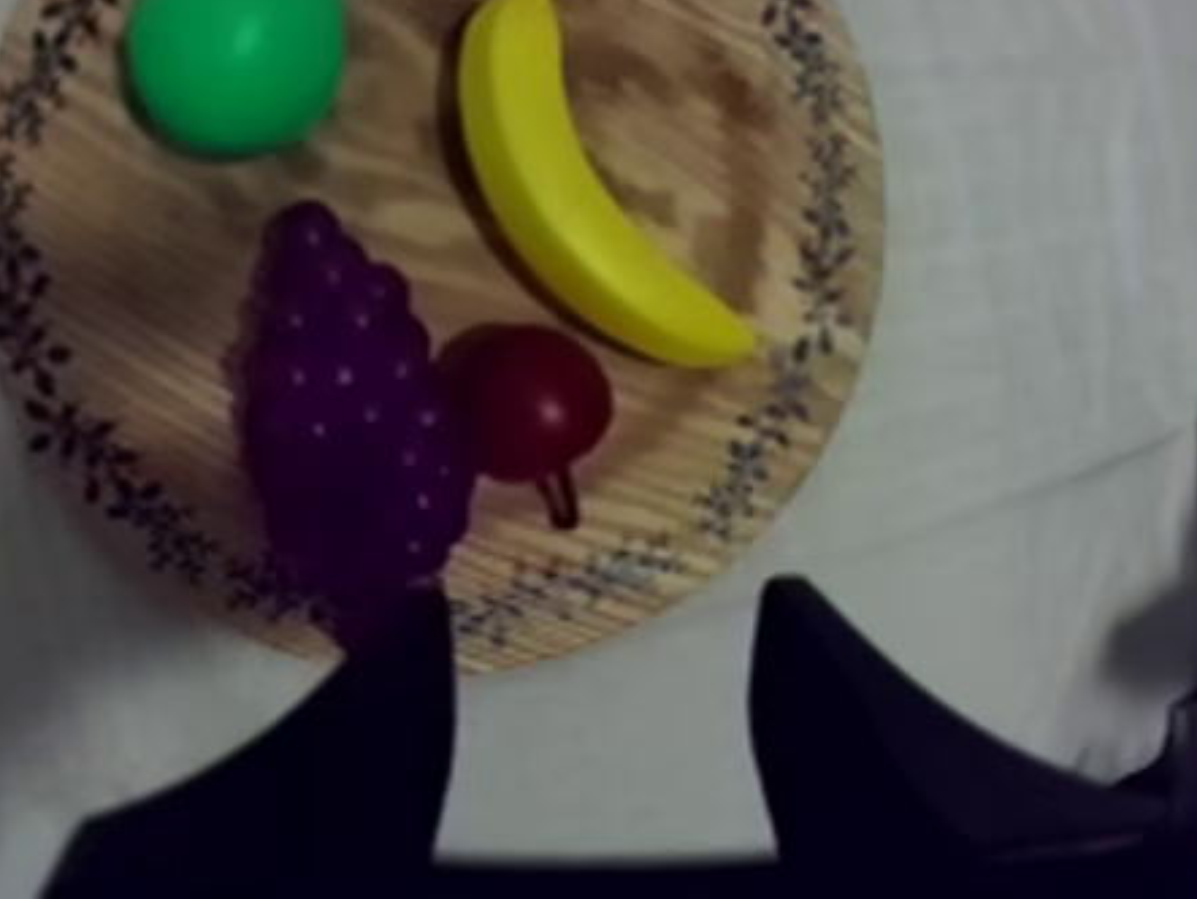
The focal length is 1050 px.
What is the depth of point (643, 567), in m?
0.36
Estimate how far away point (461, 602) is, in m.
0.35
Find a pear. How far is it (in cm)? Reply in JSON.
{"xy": [236, 47], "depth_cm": 27.2}
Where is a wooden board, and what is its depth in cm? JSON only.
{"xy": [394, 188], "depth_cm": 34.4}
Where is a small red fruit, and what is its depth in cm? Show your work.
Location: (526, 402)
Edge pixels: (482, 474), (575, 341)
Size in pixels = √((575 − 482)² + (474 − 341)²) = 162 px
Real size ≈ 5.0 cm
Depth = focal length × real size / size in pixels = 1050 × 5.0 / 162 = 32.4 cm
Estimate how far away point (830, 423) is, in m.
0.38
